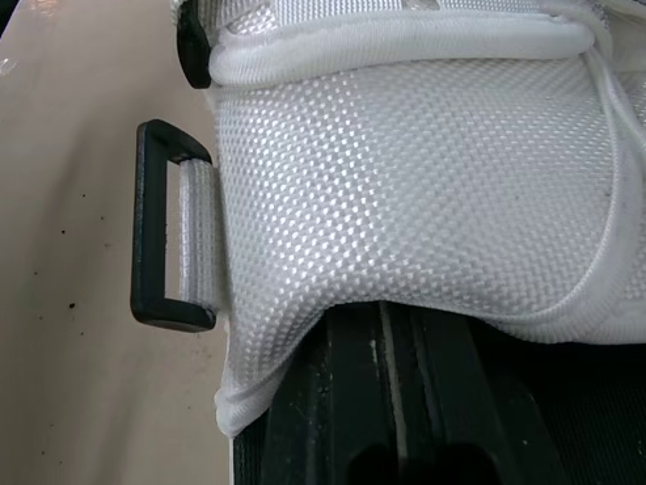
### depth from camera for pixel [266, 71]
Somewhere near 2.9 in.

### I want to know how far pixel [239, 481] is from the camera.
That's 3.1 in.

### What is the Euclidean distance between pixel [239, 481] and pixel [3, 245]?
Somewhere around 4.7 in.

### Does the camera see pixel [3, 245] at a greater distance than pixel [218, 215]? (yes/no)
yes

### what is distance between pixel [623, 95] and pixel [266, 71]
It comes to 2.2 in.

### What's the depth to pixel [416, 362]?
Roughly 2.4 in.

